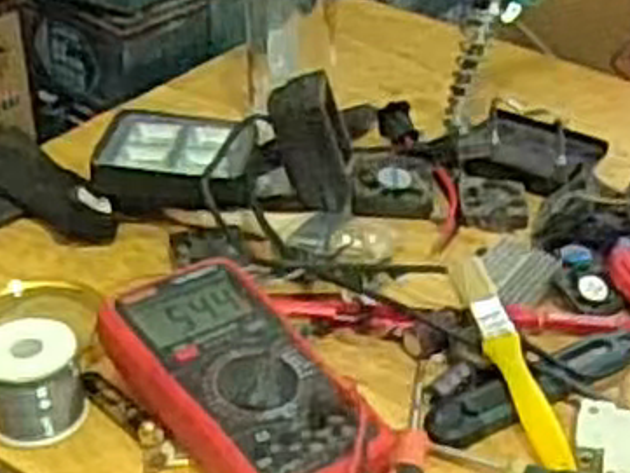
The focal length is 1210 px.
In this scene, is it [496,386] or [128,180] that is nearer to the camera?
[496,386]

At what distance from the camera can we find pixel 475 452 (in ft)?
2.262

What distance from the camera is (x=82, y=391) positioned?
0.713m

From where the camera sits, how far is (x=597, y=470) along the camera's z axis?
65.7 cm

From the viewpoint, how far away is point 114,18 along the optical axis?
3.366 ft

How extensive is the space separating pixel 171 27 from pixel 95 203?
0.826 feet

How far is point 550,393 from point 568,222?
172mm

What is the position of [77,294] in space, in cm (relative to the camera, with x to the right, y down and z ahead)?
(-14.6, 3.6, 78.4)

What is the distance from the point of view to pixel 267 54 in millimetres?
981

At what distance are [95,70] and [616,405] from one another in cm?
57.3

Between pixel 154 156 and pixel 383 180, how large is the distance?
0.165 meters

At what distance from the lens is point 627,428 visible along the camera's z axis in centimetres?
67.5

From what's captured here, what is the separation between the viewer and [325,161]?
0.851 meters

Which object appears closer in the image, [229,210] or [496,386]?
[496,386]

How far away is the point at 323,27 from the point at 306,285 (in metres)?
0.255

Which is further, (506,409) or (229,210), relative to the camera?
(229,210)

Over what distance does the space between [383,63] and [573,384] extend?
0.475 meters

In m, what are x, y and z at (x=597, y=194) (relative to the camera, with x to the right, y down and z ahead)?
(0.199, -0.030, 0.837)

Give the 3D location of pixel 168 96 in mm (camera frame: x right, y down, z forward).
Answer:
(-120, -116, 1041)

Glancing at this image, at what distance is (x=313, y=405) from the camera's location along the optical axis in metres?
0.660

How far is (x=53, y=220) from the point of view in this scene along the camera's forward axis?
2.856ft
